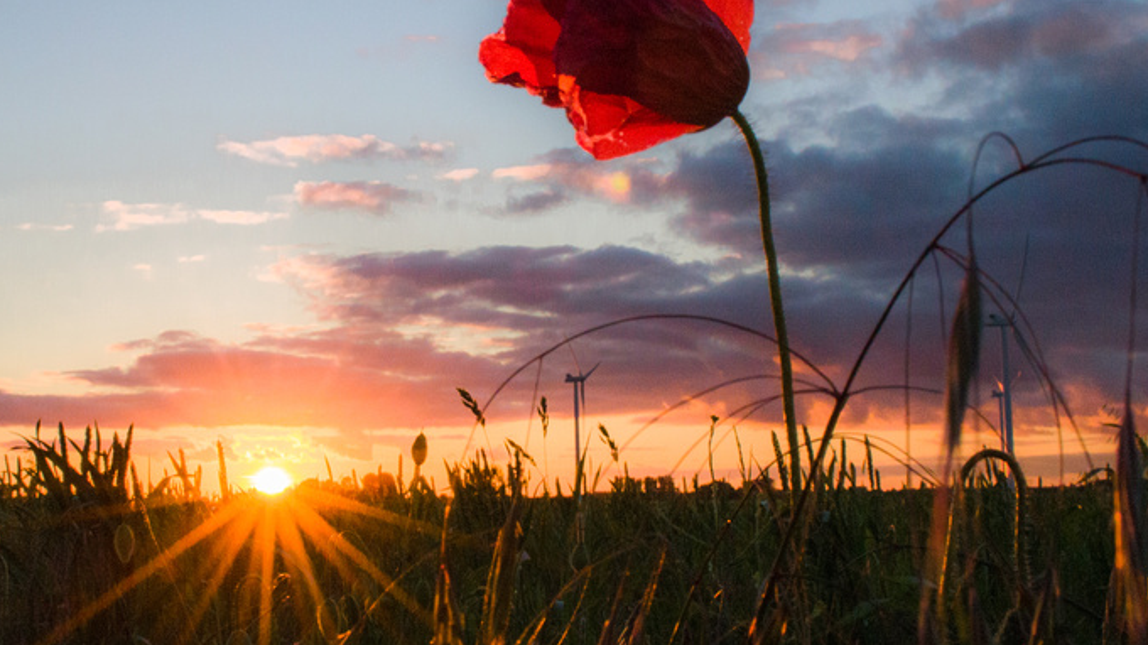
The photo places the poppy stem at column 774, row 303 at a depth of 34 centimeters.
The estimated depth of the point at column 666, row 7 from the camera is 39 centimeters.
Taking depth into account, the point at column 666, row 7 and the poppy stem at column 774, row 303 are 10 centimeters apart.
